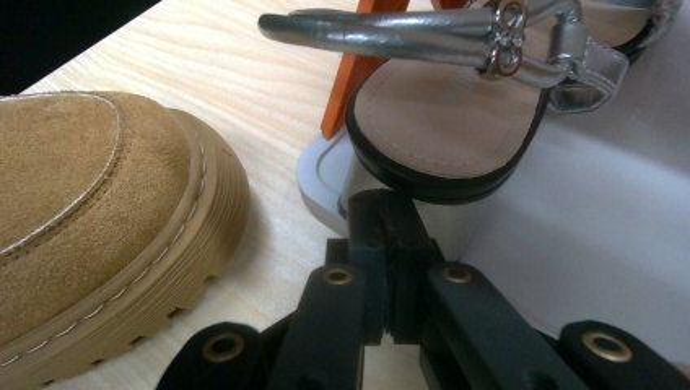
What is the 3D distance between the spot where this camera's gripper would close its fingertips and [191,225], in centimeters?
6.1

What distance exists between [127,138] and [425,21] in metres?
0.096

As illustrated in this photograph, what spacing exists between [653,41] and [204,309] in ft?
0.894

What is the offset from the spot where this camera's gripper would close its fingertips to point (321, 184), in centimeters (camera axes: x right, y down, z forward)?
(-1.9, -1.1, 4.4)

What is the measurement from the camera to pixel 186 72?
215 mm

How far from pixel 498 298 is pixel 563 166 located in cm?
12.9

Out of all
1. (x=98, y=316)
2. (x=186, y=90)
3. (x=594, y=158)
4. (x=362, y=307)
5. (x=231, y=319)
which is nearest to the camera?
(x=362, y=307)

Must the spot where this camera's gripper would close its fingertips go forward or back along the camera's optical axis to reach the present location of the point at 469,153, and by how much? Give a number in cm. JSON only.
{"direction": "back", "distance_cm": 2.5}

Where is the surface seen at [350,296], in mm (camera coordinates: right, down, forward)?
(1, 19, 64)

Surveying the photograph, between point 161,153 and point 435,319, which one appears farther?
point 161,153

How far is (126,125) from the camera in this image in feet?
0.378

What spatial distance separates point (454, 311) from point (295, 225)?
10.7cm

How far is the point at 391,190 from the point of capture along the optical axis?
9.5 cm

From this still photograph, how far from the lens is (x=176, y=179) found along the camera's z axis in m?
0.116

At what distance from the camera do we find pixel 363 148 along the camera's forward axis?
0.091m

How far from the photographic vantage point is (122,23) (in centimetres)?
27.0

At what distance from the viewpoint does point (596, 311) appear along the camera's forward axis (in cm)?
13.1

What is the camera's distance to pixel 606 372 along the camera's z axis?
0.162 ft

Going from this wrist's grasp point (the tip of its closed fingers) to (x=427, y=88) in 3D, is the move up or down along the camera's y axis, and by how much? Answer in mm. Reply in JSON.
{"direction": "up", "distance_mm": 36}

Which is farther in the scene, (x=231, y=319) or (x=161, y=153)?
(x=231, y=319)

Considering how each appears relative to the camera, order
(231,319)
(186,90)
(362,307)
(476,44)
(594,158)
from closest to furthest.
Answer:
(362,307) → (476,44) → (231,319) → (594,158) → (186,90)

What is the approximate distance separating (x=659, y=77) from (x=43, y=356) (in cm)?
29.4

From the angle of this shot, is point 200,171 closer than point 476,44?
No

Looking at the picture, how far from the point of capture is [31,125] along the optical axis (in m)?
0.110

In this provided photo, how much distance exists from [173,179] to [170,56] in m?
0.148

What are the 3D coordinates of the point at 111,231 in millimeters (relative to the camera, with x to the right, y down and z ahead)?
(-69, 11, 105)

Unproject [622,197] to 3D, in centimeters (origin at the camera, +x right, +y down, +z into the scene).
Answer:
(12.2, 0.1, 15.4)
